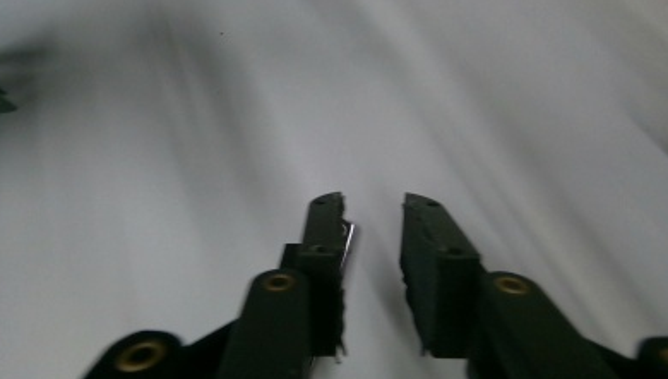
front-most of the surface at x=446, y=220, the surface at x=110, y=256	the surface at x=446, y=220
the surface at x=110, y=256 / the surface at x=446, y=220 distance	146 millimetres
range to the surface at x=497, y=38	159 millimetres
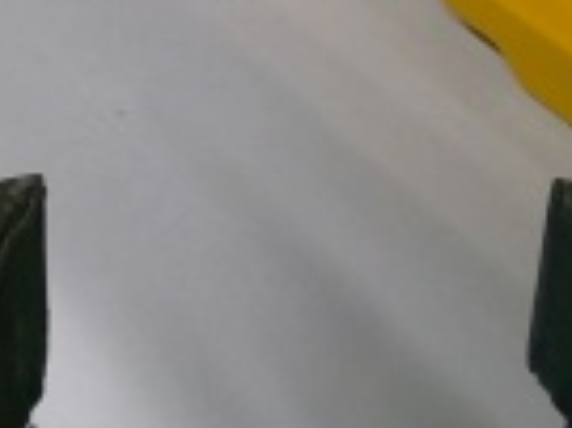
the surface at x=298, y=332 / the surface at x=353, y=52 distance	74 millimetres
range to the surface at x=180, y=129	224 millimetres
